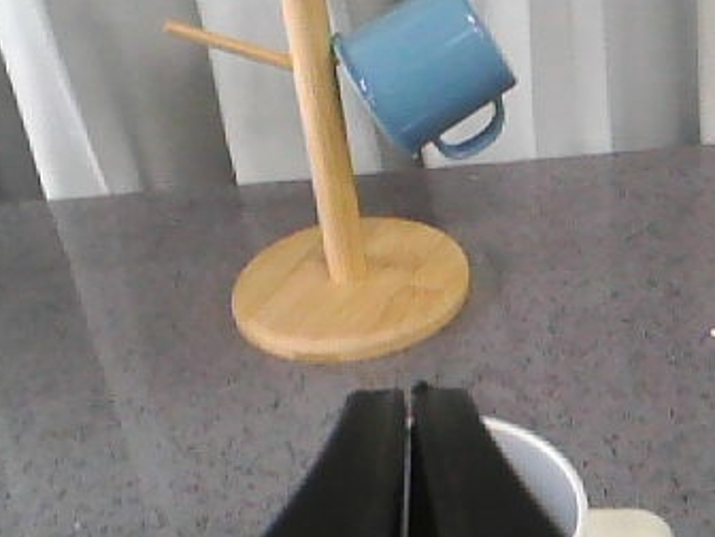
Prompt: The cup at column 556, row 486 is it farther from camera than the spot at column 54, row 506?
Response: No.

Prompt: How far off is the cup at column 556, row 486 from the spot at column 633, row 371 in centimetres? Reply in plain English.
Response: About 19.6 cm, straight-line.

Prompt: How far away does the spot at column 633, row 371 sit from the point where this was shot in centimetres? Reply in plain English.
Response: It's roughly 49.6 cm from the lens.

